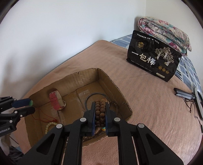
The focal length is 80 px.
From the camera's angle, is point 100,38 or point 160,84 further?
point 100,38

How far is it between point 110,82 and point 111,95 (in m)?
0.042

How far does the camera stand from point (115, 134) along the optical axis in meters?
0.066

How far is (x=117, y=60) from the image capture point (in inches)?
13.52

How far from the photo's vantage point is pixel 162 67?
240 mm

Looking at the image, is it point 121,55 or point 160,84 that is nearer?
point 160,84

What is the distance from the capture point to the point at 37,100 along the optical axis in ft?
0.616

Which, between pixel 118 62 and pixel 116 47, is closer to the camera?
pixel 118 62

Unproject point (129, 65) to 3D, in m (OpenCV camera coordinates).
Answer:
(0.133, -0.088, 0.326)

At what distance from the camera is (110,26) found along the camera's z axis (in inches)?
17.82

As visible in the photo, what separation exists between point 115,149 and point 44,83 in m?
0.339

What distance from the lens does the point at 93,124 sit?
0.246ft

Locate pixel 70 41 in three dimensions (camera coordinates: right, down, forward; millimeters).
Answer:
(-146, -213, 323)

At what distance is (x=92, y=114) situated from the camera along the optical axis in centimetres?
8.7

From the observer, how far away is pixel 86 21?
311 millimetres

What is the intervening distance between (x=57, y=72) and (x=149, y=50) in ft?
1.305

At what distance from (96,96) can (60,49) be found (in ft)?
0.923
